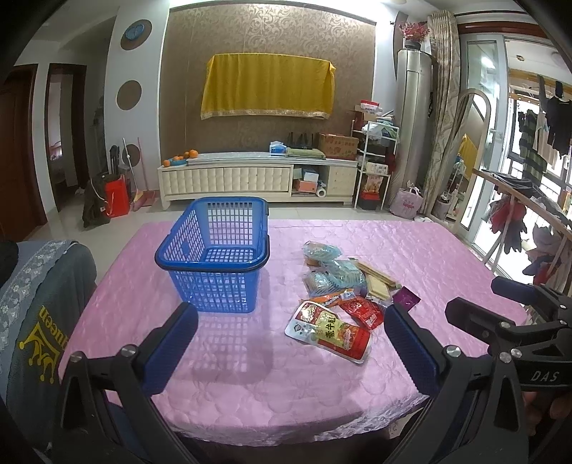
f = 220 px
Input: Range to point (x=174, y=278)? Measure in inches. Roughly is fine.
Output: 12 in.
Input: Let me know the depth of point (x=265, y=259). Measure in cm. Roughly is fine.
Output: 31 cm.
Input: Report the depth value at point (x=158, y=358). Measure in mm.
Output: 65 mm.
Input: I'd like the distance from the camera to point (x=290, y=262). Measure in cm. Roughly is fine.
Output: 51 cm.
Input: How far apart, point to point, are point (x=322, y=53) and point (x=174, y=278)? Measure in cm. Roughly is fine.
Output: 218 cm.
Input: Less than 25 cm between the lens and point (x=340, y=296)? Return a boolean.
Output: False
